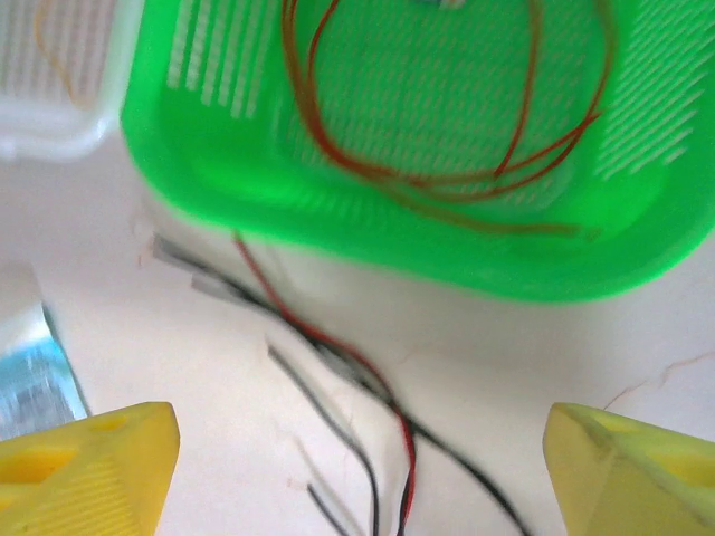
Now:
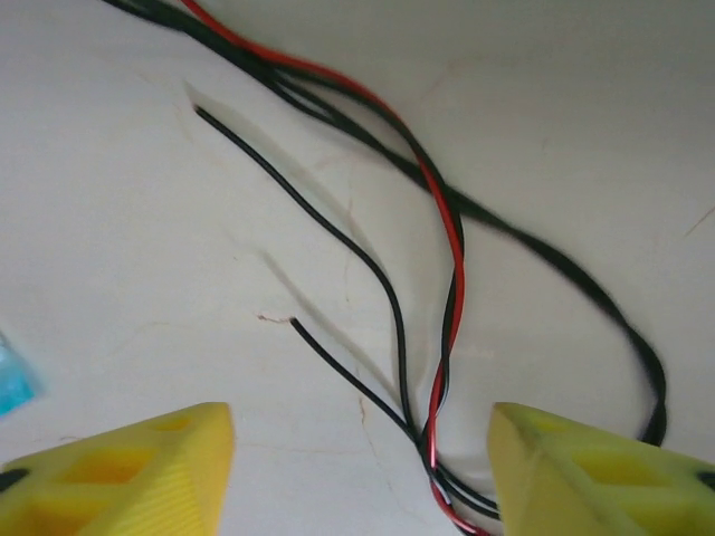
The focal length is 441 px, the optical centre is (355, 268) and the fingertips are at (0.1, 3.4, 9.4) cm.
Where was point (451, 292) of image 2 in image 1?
[407, 483]
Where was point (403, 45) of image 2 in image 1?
[387, 336]
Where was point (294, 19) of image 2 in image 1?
[330, 313]
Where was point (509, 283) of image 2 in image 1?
[445, 481]
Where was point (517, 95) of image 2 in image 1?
[450, 371]
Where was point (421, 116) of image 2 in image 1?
[396, 375]
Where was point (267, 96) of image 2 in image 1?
[311, 349]
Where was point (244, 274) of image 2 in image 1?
[282, 450]
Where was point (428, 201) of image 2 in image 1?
[397, 423]
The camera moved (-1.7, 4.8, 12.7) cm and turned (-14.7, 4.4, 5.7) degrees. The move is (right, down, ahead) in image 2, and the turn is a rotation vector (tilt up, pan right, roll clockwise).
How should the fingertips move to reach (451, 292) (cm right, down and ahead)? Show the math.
Same point in image 1: (407, 483)
Lens distortion: small
Corrected for the turn = (407, 483) rotated by (14.7, -4.4, -5.7) degrees = (384, 351)
Parallax in x = 384 - 451 = -67 px
Pixels from centre = 384 - 355 = 29 px
Depth = (focal length · move right - pixels from centre · move ahead) / parallax = (441 · (-1.7) - 29 · 12.7) / (-67) = (-749.7 - 368.3) / (-67) = -1118 / (-67) = 16.7 cm
Right of the camera = (x - centre x) · depth / focal length = (451 - 355) · 16.7 / 441 = 3.6 cm
Down from the camera = (y - centre y) · depth / focal length = (292 - 268) · 16.7 / 441 = 0.9 cm
Offset = (right, down, depth) - fingertips = (3.6, 0.9, 16.7) - (0.1, 3.4, 9.4) = (3.5, -2.5, 7.3) cm
Between the fingers? no
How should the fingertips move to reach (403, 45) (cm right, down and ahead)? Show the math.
Same point in image 1: (387, 336)
Lens distortion: small
Corrected for the turn = (387, 336) rotated by (14.7, -4.4, -5.7) degrees = (354, 220)
Parallax in y = 220 - 45 = 175 px
Pixels from centre = 220 - 268 = -48 px
Depth = (focal length · move down - pixels from centre · move ahead) / parallax = (441 · 4.8 - (-48) · 12.7) / 175 = (2116.8 - (-609.6)) / 175 = 2726.4 / 175 = 15.6 cm
Right of the camera = (x - centre x) · depth / focal length = (403 - 355) · 15.6 / 441 = 1.7 cm
Down from the camera = (y - centre y) · depth / focal length = (45 - 268) · 15.6 / 441 = -7.9 cm
Offset = (right, down, depth) - fingertips = (1.7, -7.9, 15.6) - (0.1, 3.4, 9.4) = (1.6, -11.3, 6.2) cm
Between the fingers? no
